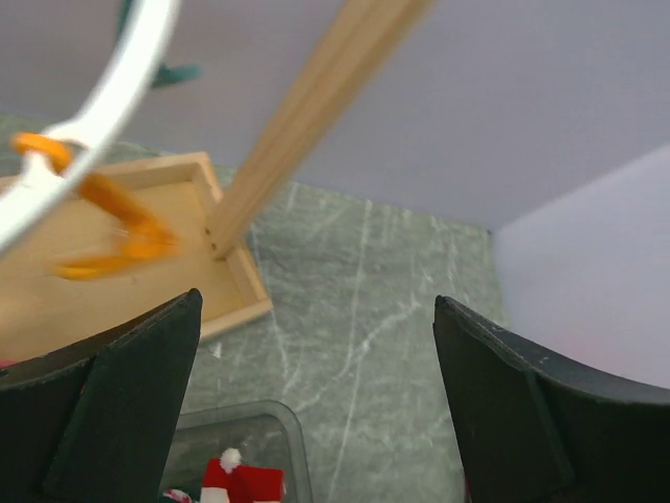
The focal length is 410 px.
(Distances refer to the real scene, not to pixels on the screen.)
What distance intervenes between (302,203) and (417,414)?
39.0 centimetres

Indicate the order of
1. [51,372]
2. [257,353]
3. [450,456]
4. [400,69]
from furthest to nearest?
[450,456] > [257,353] > [400,69] > [51,372]

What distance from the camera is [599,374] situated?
0.08 metres

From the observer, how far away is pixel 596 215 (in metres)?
0.77

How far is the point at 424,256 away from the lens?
2.615ft

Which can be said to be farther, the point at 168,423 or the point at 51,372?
the point at 168,423

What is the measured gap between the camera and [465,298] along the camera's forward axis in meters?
0.81

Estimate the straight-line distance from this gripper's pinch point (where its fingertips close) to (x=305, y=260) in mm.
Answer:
502

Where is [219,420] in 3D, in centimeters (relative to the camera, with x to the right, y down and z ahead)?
(-14.0, 20.4, 49.9)

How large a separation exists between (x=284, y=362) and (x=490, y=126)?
46.2 cm

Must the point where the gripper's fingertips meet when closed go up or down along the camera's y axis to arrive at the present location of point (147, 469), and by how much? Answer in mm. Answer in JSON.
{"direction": "down", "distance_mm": 39}

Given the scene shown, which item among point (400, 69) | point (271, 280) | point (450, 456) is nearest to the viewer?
point (400, 69)

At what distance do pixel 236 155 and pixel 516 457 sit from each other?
2.011 ft

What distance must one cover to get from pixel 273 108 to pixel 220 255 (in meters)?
0.21

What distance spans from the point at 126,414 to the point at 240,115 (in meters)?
0.52

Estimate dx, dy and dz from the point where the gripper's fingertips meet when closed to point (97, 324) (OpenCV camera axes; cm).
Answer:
(-26.4, 6.3, 31.6)

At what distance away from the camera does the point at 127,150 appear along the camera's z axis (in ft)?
1.86

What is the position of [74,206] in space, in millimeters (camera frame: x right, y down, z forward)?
(-317, -58, 497)

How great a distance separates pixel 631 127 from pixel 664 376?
0.40 meters

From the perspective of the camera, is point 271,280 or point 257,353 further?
point 271,280

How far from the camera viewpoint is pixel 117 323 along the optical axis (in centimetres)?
47.6

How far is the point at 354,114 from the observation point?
0.57 metres

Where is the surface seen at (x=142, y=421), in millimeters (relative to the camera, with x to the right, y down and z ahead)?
(-49, 43, 104)

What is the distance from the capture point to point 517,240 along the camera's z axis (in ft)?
2.97

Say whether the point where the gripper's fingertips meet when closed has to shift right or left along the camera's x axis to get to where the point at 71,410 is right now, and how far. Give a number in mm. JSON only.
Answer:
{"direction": "left", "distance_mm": 43}

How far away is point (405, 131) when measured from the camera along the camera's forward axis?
613 mm

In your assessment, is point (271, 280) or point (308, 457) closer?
point (308, 457)
